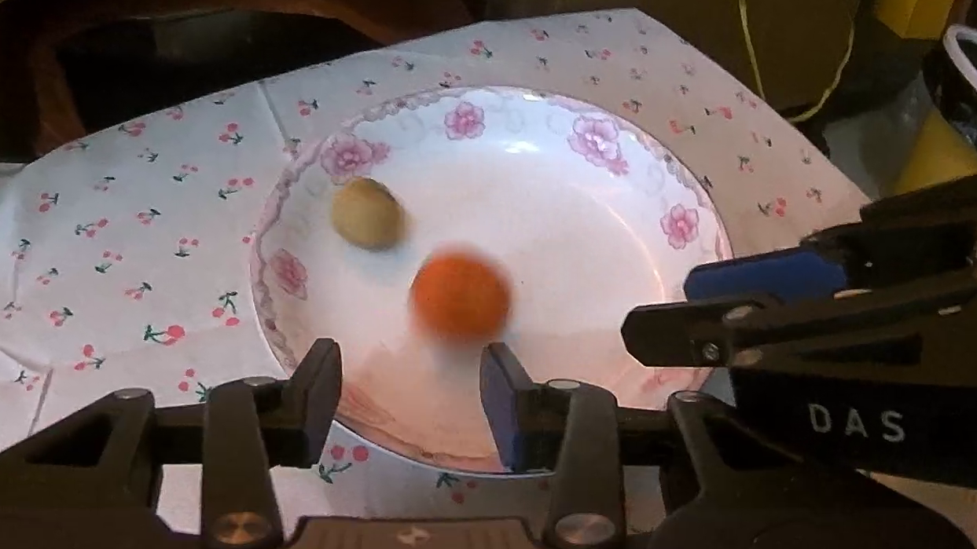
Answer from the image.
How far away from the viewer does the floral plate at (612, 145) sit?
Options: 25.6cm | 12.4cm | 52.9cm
25.6cm
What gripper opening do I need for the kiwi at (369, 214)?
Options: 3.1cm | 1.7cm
3.1cm
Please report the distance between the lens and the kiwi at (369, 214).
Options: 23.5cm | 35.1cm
23.5cm
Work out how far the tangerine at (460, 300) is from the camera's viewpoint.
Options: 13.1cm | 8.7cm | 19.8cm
19.8cm
